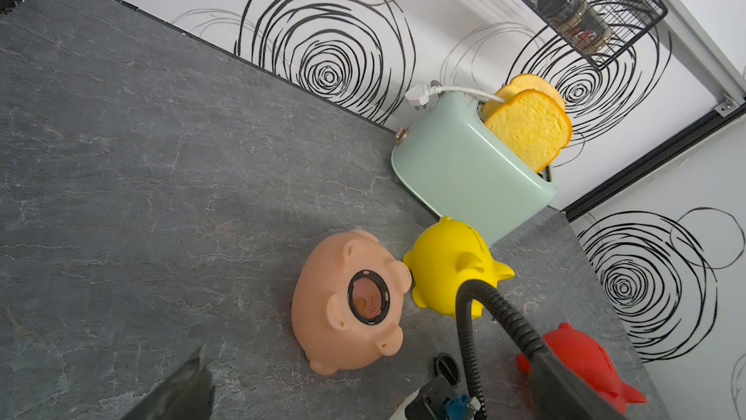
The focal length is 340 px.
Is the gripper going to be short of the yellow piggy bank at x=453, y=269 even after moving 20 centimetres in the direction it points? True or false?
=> true
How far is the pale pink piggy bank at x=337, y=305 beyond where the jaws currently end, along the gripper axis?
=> around 14.1 centimetres
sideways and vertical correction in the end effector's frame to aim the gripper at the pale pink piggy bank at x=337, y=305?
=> left 2.5 centimetres and down 12.6 centimetres
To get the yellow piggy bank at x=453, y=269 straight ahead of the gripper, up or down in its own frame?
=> down
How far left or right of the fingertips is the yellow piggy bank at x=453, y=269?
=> right 9.9 centimetres
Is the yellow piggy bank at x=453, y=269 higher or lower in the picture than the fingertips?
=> higher
